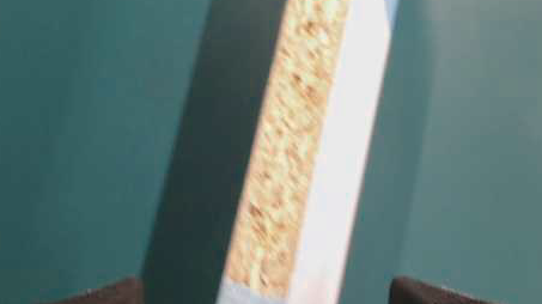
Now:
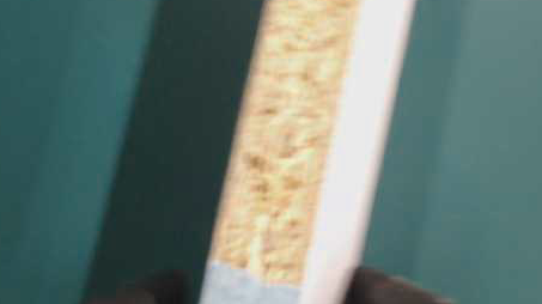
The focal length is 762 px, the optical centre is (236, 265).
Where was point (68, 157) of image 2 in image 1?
[117, 213]
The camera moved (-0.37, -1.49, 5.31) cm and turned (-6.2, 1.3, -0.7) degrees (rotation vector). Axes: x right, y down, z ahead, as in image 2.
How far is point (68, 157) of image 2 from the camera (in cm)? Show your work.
Match in image 1: (117, 213)
Lens distortion: small
Without the rotation = (117, 213) rotated by (6.2, -1.3, 0.7) degrees = (99, 127)
Parallax in x = 99 − 68 = 31 px
Pixels from centre = 99 − 236 = -137 px
Depth = (focal length × move right − pixels from centre × move ahead) / parallax = (762 × (-0.37) − (-137) × 5.31) / 31 = (-281.94 − (-727.47)) / 31 = 445.53 / 31 = 14.4 cm
